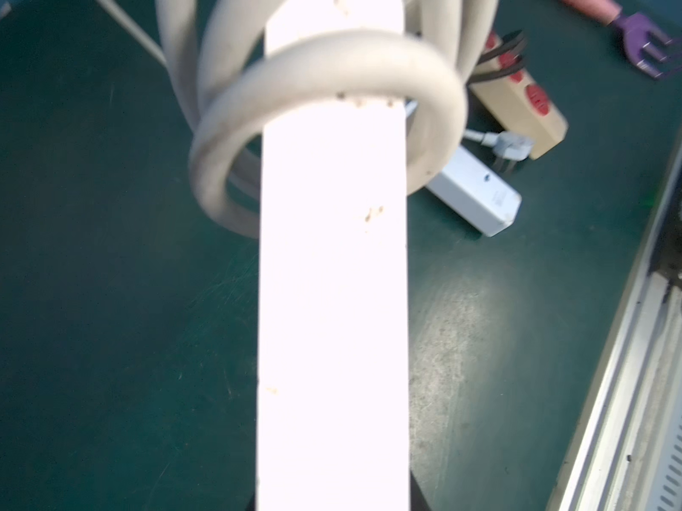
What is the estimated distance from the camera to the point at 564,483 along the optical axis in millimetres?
285

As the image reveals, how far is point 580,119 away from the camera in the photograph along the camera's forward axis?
1.265 feet

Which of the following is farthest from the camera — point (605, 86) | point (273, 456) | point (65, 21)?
point (605, 86)

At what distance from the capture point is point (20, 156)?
0.848ft

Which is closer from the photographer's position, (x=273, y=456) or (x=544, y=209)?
(x=273, y=456)

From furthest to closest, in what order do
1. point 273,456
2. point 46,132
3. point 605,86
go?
point 605,86, point 46,132, point 273,456

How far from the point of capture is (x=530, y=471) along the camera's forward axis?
28.1cm

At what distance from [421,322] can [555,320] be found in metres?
0.159

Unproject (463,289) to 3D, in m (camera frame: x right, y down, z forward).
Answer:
(0.130, 0.035, 0.307)

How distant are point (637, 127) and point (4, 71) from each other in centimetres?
71.7

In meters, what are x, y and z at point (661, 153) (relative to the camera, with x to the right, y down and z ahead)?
(0.423, -0.126, 0.400)

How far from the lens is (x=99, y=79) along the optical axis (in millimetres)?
286

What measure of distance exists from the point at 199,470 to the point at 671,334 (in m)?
0.530

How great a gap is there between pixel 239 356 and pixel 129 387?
9.3 cm

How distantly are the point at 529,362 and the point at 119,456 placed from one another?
39.7 centimetres

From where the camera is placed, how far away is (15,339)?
22.8 centimetres

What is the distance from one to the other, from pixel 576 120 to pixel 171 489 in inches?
22.87

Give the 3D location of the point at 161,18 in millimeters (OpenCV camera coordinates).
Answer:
(-40, -50, 67)

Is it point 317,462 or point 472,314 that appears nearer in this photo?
point 317,462

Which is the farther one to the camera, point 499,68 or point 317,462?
point 499,68

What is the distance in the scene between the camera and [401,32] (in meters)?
0.063

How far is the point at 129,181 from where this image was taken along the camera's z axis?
0.888ft

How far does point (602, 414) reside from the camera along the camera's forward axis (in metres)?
0.308
